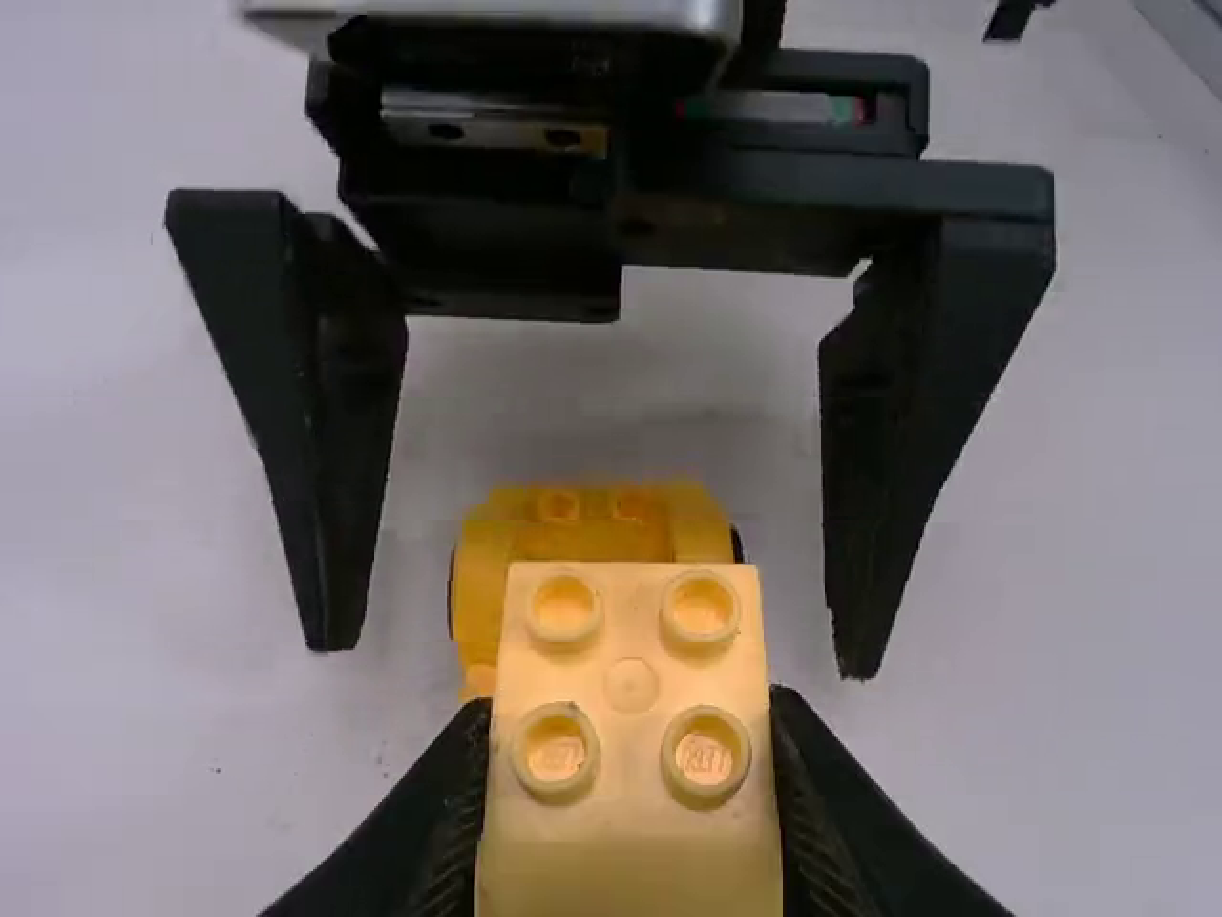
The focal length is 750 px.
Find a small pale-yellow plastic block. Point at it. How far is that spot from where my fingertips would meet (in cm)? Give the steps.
Where the fingertips would meet: pixel (631, 736), depth ≈ 9.5 cm
Small pale-yellow plastic block: pixel (631, 768), depth ≈ 8.0 cm
Forward = object depth − fingertip depth = 8.0 − 9.5 = -1.5 cm
Right of the fingertips ≈ 0.0 cm
Down from the fingertips ≈ -0.2 cm
Total distance = √(forward² + right² + down²) = √((-1.5)² + 0.0² + (-0.2)²) = 1.5 cm
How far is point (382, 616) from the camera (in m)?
0.172
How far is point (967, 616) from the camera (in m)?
0.173
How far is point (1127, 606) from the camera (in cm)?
17.4
